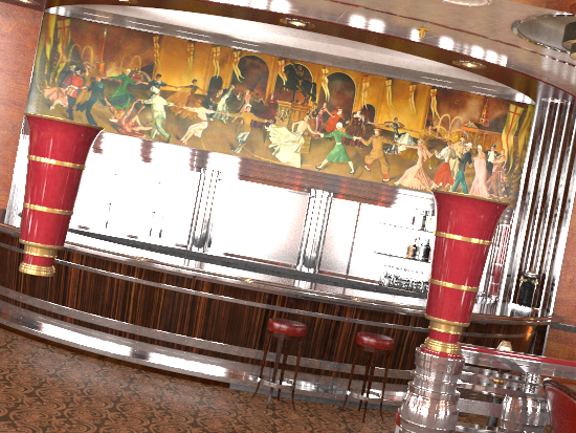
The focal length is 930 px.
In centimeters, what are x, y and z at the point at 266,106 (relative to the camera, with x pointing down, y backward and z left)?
(-138, -1162, 27)

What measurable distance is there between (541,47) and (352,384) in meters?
3.63

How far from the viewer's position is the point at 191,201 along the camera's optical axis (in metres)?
11.8

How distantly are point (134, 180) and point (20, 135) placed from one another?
4.96 feet

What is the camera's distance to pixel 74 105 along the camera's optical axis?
37.9 ft

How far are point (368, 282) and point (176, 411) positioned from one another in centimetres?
461

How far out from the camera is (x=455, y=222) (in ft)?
14.3

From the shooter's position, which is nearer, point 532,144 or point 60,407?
point 60,407

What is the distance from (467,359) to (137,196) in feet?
25.0

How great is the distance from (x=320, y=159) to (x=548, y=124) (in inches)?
112

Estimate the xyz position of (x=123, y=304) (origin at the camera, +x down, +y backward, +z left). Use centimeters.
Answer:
(84, -891, 158)

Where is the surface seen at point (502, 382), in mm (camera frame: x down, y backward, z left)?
(1039, -5872, -1344)

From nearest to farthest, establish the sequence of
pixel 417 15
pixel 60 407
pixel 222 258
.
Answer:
pixel 60 407, pixel 417 15, pixel 222 258

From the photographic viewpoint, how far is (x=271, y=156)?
11638mm

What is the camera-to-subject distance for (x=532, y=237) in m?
11.6

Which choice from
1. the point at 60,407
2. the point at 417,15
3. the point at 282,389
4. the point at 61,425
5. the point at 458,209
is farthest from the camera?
the point at 282,389

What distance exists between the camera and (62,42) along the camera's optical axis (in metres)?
11.5

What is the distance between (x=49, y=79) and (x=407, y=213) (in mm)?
4827

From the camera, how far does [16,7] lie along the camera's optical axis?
11.3 m

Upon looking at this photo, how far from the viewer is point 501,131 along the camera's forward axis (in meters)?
11.7

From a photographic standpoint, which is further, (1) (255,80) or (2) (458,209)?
(1) (255,80)

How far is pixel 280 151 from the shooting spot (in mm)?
11643
